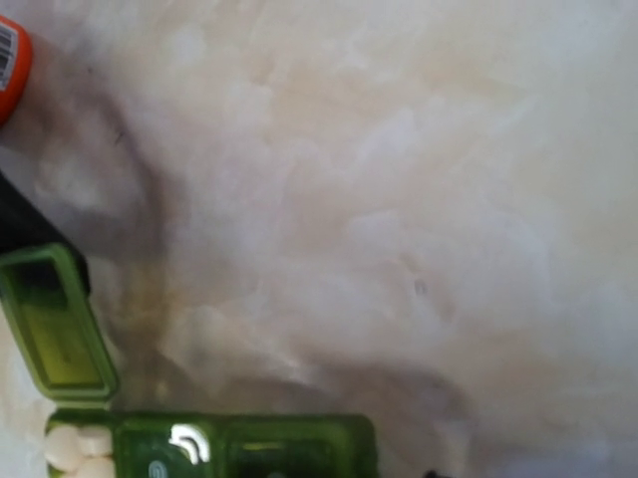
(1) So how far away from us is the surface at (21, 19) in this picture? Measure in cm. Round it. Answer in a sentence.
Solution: The camera sees the surface at (21, 19) at a depth of 20 centimetres.
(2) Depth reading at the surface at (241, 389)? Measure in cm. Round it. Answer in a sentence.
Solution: The range from the camera to the surface at (241, 389) is 12 centimetres.
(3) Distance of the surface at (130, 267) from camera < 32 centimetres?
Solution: Yes
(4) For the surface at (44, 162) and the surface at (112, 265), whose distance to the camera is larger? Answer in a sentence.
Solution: Between the surface at (44, 162) and the surface at (112, 265), the object deeper in the scene is the surface at (44, 162).
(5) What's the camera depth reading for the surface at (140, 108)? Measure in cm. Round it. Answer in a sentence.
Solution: The z-distance from the camera to the surface at (140, 108) is 16 centimetres.
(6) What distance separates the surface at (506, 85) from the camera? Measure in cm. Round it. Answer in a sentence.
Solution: The z-distance from the camera to the surface at (506, 85) is 11 centimetres.
